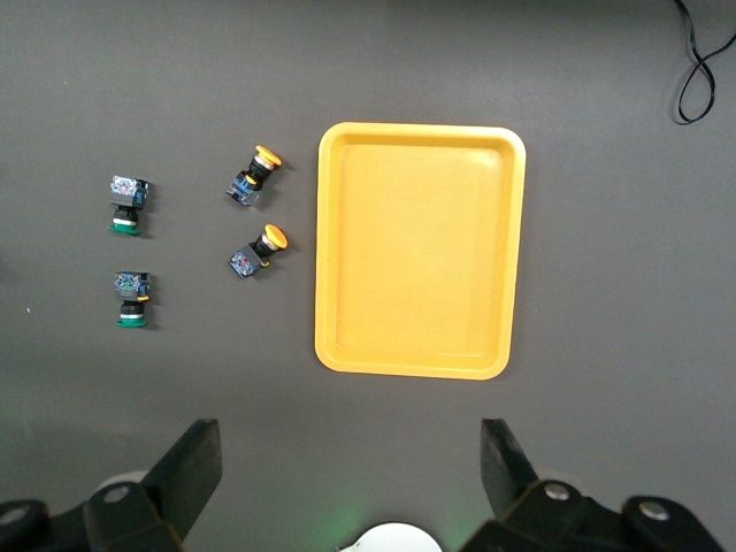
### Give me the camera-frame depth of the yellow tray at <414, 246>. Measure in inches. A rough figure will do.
The depth is 24 inches.

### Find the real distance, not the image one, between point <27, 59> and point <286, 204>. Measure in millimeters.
My estimate is 418 millimeters.

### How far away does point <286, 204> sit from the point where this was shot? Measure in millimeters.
That's 620 millimeters.

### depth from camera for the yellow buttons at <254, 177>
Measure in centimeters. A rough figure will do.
It's 59 centimeters away.

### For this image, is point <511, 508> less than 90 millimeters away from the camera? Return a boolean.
false

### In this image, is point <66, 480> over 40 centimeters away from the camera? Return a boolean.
true

